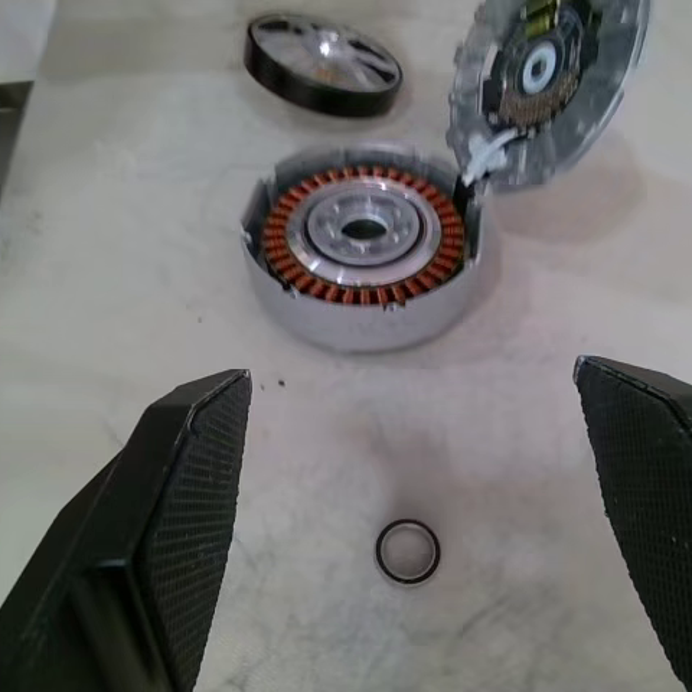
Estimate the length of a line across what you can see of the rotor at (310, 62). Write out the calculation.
Actual size ~ 7.9 cm
Edges: (246, 43), (398, 88)
Apparent size = sqrt((398 - 246)**2 + (88 - 43)**2) = 159 px
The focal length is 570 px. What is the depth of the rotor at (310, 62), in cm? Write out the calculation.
Depth = focal length * actual size / apparent size = 570 * 7.9 / 159 = 28.3 cm
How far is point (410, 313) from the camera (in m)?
0.195
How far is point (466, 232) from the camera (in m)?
0.214
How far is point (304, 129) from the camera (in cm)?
29.0
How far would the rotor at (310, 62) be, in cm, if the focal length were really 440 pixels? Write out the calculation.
Depth = focal length * actual size / apparent size = 440 * 7.9 / 159 = 21.9 cm
